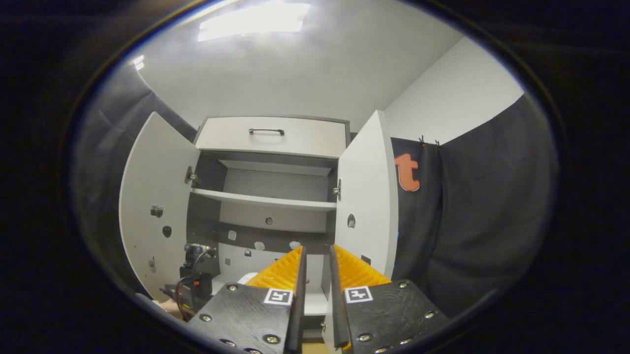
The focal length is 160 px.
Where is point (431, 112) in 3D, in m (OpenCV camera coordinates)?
(1.143, -0.766, 1.105)

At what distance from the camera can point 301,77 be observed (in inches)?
61.03

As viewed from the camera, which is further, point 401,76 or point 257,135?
point 401,76

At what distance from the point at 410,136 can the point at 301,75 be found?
1501 millimetres

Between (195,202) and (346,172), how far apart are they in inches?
19.57

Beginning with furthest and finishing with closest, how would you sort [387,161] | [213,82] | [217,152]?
[213,82]
[217,152]
[387,161]

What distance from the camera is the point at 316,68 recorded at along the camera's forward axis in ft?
4.616

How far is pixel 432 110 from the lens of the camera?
1101 mm

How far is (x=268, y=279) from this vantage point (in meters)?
0.084

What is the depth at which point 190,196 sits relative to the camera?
388mm

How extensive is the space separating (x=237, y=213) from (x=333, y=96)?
2043mm

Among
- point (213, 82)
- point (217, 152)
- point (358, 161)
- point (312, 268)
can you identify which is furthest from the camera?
point (213, 82)

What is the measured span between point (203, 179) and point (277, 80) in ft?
5.897

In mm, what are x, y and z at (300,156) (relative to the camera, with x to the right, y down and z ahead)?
(-43, -79, 445)

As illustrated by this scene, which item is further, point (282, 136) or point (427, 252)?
point (427, 252)

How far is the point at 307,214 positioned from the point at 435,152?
3.184 ft

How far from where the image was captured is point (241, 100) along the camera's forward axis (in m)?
1.836

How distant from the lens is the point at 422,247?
66.2cm

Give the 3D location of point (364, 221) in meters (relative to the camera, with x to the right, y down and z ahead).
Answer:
(0.080, 0.077, 0.241)

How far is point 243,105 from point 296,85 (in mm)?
882

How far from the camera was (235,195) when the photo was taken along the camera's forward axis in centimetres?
40.8

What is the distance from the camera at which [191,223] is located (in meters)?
0.387

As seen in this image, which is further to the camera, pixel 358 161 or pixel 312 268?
pixel 312 268
